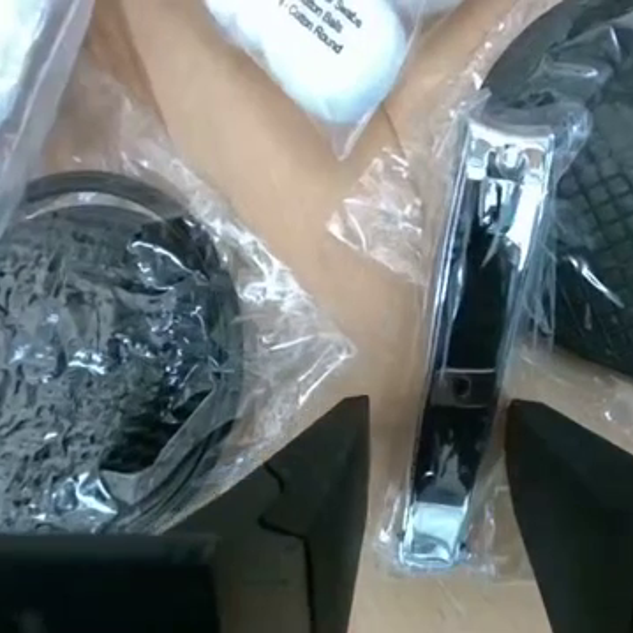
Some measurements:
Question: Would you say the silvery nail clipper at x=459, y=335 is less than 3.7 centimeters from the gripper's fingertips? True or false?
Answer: true

